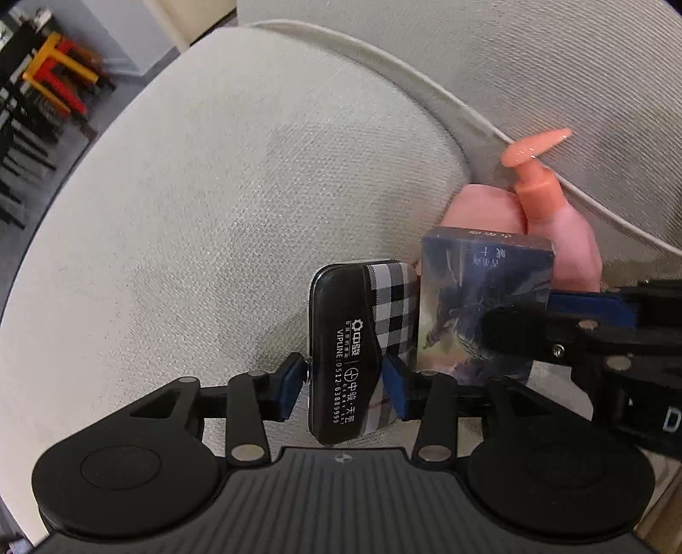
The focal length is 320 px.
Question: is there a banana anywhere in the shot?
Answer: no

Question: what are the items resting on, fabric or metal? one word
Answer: Fabric

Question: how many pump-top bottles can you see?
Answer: just one

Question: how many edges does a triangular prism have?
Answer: A triangular prism has nine edges.

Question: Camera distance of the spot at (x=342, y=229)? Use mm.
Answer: 159

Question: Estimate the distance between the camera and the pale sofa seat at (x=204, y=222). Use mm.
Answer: 150

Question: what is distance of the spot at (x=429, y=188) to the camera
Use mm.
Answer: 170

